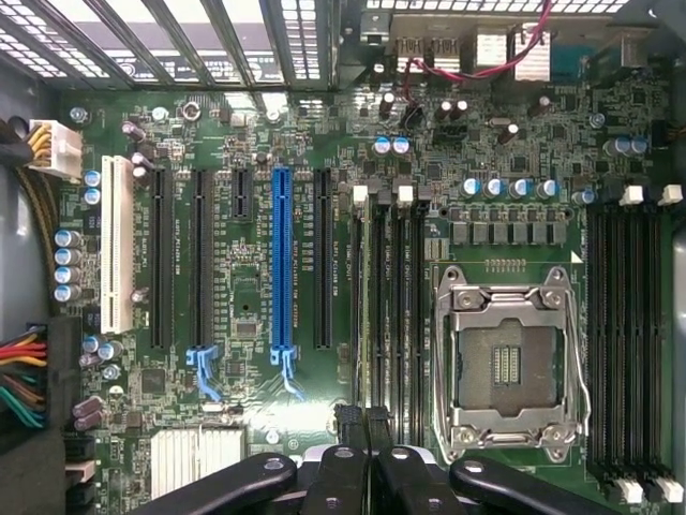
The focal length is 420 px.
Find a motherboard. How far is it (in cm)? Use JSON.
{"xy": [430, 256], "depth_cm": 22.0}
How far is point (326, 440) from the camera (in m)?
0.218
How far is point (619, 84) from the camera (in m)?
0.222
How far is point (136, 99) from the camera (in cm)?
21.7
